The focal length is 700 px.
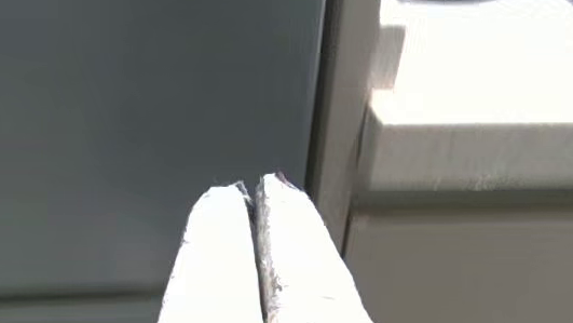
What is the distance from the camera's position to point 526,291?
0.45 meters

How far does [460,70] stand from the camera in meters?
0.42

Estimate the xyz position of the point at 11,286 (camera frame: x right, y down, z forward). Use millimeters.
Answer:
(-123, 55, 298)

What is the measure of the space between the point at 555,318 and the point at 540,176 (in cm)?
12.7

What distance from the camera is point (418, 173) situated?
14.53 inches

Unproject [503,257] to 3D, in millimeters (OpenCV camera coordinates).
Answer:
(124, 57, 427)

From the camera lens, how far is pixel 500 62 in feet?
1.44

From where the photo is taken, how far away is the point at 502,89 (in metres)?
0.41

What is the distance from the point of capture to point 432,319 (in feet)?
1.47

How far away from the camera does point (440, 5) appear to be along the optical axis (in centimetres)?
47.9

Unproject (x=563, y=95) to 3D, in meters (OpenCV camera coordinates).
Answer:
(0.146, -0.034, 0.407)

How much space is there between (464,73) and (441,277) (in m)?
0.12

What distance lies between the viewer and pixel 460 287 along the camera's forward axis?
0.43 m

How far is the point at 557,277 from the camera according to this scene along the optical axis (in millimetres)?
446

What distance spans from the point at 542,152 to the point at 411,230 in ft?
0.25

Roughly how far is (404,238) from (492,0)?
18.3 cm
